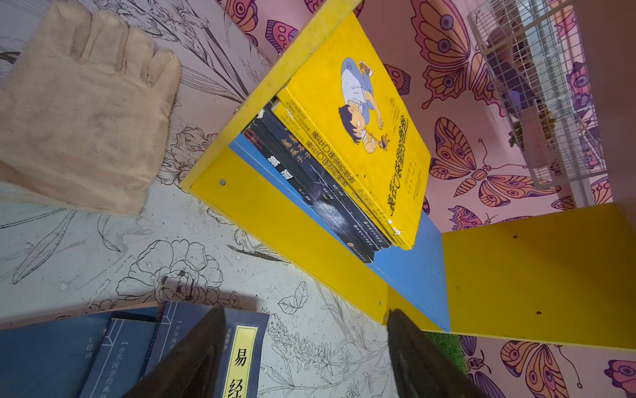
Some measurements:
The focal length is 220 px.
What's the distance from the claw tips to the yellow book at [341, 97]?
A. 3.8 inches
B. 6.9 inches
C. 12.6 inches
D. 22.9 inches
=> B. 6.9 inches
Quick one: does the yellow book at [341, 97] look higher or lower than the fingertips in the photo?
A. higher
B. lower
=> A. higher
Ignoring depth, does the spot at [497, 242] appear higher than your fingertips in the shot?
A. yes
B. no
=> A. yes
